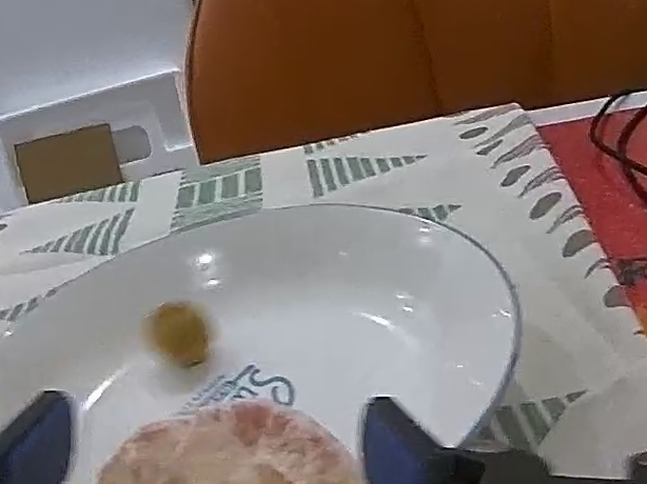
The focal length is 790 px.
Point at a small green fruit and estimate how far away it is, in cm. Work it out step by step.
Position in the image: (181, 333)
Opposite edges: (145, 336), (214, 336)
Size in the image = 214 − 145 = 69 px
Real size ≈ 2.8 cm
Depth = focal length × real size ÷ size in the image = 790 × 2.8 ÷ 69 = 32.1 cm
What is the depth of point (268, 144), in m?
0.70
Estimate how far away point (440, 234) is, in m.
0.30
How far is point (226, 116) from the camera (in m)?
0.69
